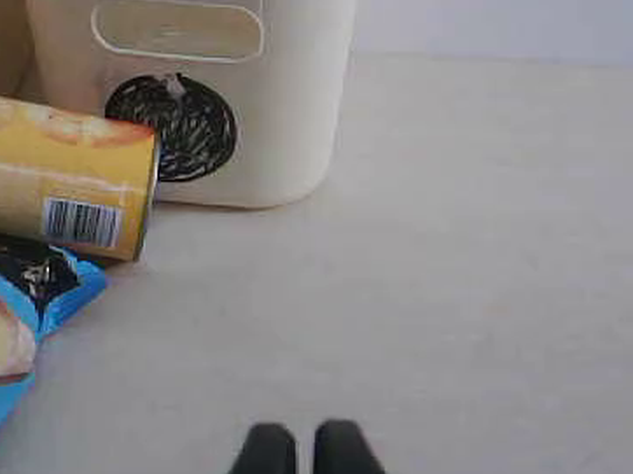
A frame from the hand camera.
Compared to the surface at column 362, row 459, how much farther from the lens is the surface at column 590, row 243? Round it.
0.37 metres
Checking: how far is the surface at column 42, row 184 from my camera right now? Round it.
0.39 metres
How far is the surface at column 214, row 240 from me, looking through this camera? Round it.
0.45 metres
